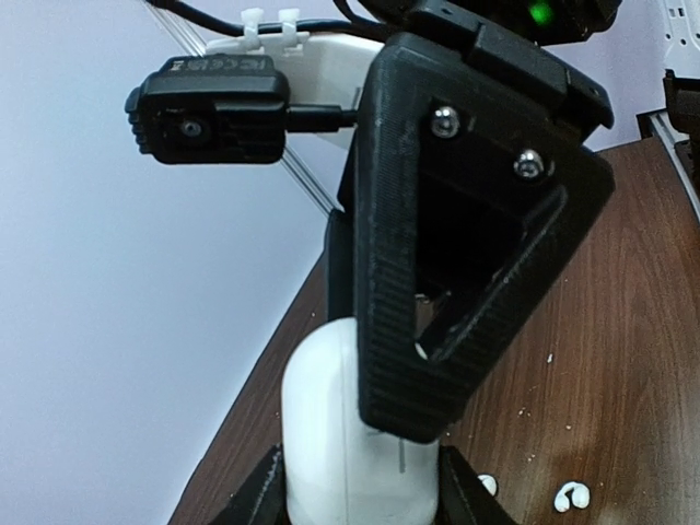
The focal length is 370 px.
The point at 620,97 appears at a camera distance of 45 cm.
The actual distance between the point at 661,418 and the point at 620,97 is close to 50 cm.
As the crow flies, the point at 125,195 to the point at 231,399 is 43 cm.
